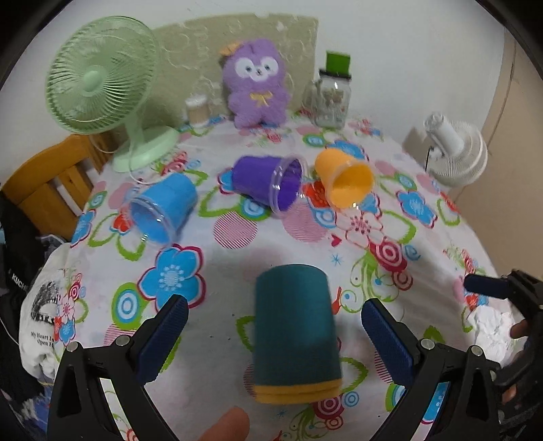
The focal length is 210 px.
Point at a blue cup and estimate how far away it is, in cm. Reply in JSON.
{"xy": [159, 212], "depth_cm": 19.3}
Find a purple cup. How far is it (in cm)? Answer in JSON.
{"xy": [272, 179], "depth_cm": 21.4}
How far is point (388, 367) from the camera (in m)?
0.071
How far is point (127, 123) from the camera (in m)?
0.308
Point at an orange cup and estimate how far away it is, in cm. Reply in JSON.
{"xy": [348, 179], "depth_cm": 27.9}
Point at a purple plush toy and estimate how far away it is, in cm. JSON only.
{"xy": [253, 72], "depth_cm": 33.5}
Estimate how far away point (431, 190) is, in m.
0.317
